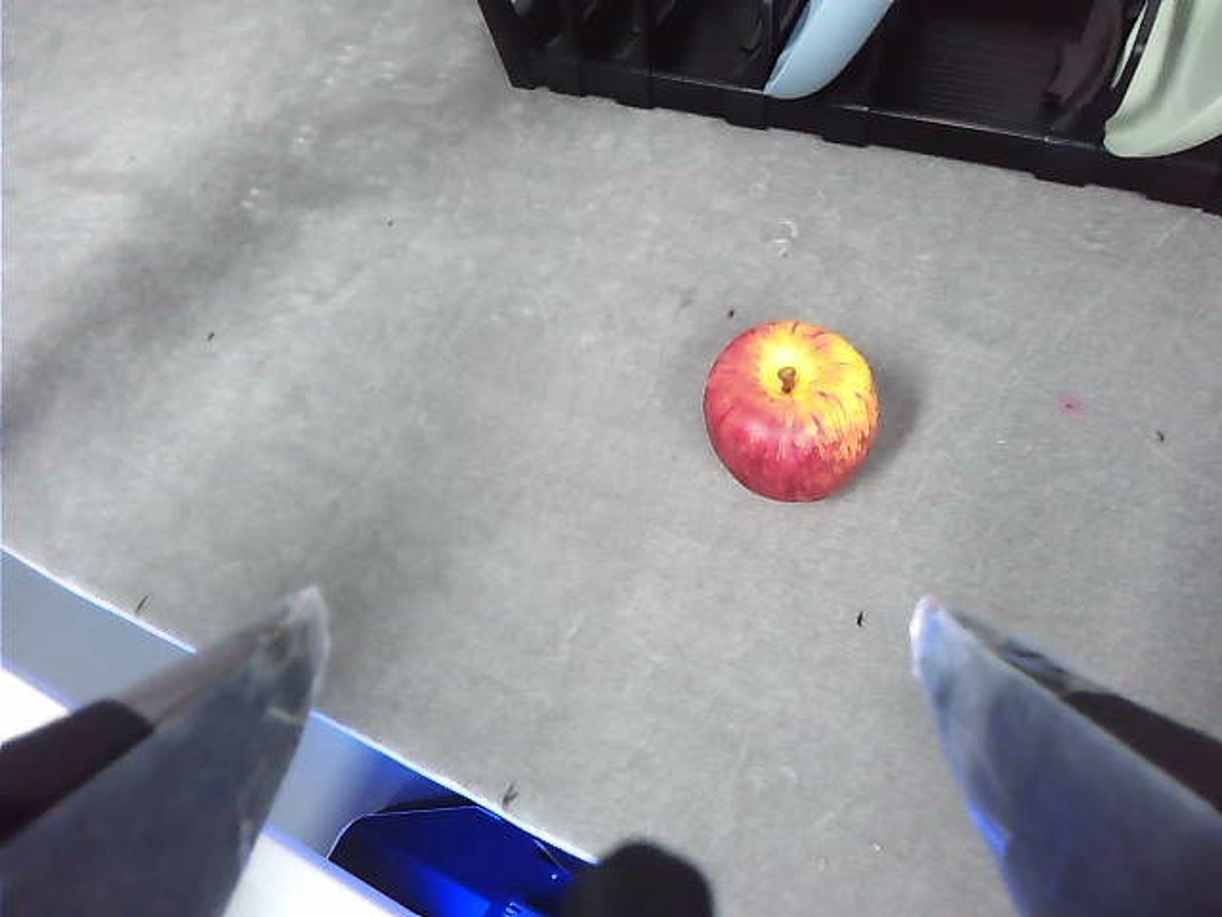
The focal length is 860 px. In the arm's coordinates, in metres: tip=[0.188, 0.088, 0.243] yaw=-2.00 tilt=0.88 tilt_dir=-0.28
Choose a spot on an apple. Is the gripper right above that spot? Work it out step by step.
Apple: at (791, 400)
Spot straight below the gripper: (724, 804)
Gap right in the picture ≈ 0.037 m
Gap up in the picture ≈ 0.140 m
Picture right, in the arm's axes = (cos(yaw), sin(yaw)) = (cos(-2.00), sin(-2.00)) = (-0.416, -0.909)
Picture up, in the arm's axes = (-sin(yaw), cos(yaw)) = (0.909, -0.416)
Move = gap right × picture right + gap up × picture up = 0.037 × (-0.416, -0.909) + 0.140 × (0.909, -0.416) = (0.112, -0.092) m
Goal = tip + move = (0.188, 0.088) + (0.112, -0.092) = (0.300, -0.004) m
Distance to move = √(0.112² + (-0.092)²) = 0.145 m
Lined up (within 0.02 m)? 0.145 ≥ 0.02, so no
